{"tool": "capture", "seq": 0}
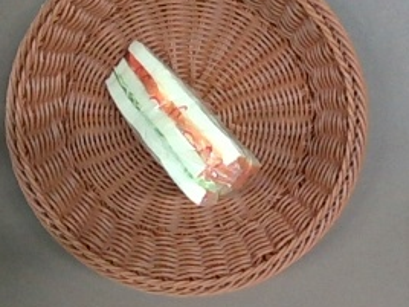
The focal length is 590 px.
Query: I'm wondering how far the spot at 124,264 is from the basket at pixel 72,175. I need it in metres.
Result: approx. 0.093 m
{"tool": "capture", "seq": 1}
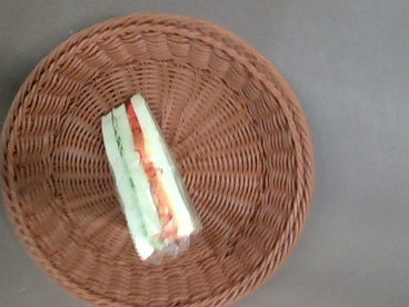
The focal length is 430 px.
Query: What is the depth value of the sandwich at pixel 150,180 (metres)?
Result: approx. 0.360 m
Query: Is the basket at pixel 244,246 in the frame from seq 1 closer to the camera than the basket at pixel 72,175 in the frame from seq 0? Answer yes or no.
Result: yes
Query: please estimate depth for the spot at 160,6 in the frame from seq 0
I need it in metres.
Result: approx. 0.505 m
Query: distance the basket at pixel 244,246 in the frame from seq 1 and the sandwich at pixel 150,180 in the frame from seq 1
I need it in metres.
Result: approx. 0.143 m
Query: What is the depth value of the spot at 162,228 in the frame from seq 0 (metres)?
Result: approx. 0.542 m
